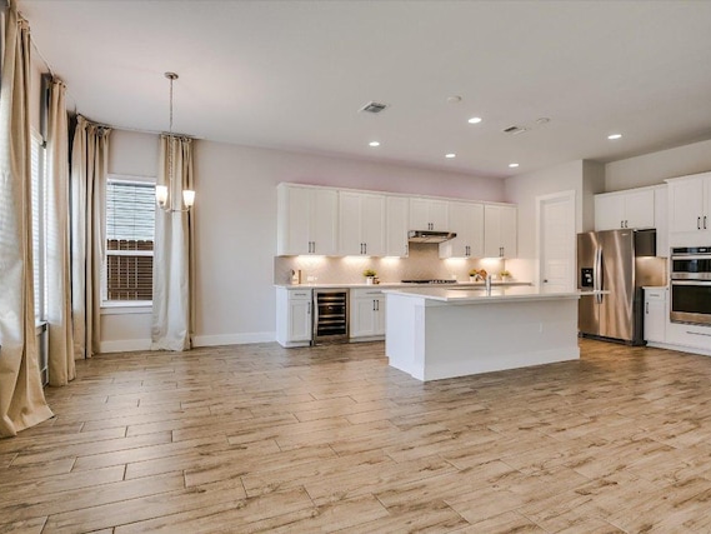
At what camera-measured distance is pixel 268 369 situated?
4.88 m

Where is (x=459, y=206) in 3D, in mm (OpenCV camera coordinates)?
(1967, -1144, 7937)

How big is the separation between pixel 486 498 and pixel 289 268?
500 centimetres

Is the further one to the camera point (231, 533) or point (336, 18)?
point (336, 18)

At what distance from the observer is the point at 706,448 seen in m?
2.91

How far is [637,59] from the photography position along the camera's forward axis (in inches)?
148

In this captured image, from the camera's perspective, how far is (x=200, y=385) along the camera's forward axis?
13.7 feet

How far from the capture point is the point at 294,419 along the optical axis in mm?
3314

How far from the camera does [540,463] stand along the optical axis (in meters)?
2.65

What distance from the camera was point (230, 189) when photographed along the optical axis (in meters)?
6.34

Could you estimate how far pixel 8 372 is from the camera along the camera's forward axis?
286cm

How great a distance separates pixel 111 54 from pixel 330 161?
3940 mm

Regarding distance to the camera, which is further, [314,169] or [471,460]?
[314,169]

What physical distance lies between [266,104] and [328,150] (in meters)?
2.06

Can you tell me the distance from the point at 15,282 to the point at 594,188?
320 inches

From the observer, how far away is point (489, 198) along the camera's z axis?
28.6 feet

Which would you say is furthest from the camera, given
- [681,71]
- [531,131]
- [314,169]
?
[314,169]

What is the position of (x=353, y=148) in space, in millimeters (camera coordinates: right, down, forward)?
(-47, -1898, 6586)

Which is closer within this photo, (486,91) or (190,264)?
(486,91)

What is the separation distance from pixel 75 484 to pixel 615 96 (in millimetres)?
5833

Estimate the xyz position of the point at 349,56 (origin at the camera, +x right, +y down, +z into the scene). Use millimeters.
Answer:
(-60, -1869, 3665)

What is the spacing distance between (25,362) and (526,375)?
15.7ft

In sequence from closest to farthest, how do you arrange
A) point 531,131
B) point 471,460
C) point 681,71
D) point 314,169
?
point 471,460 < point 681,71 < point 531,131 < point 314,169
